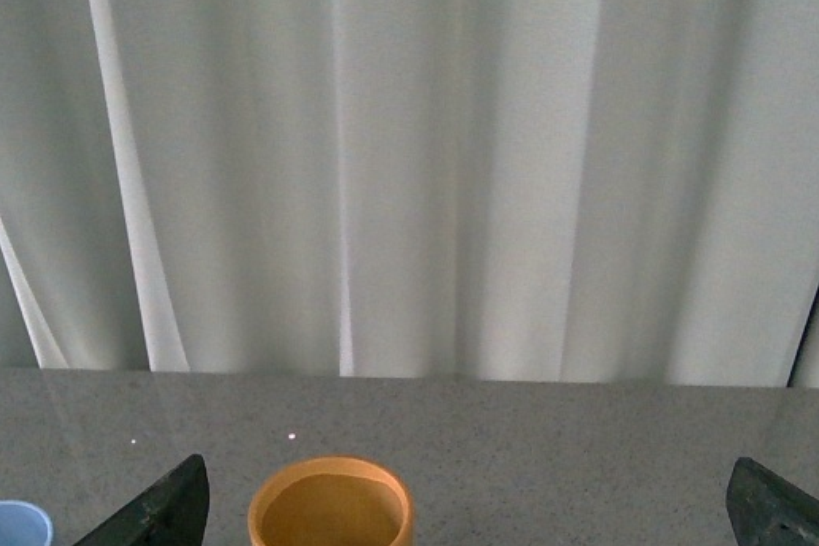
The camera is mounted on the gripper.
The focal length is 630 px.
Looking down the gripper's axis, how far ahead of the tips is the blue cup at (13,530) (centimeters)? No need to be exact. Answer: 17
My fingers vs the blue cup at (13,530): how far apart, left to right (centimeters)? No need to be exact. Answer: 23 left
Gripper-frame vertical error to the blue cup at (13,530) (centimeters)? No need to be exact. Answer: 21 down
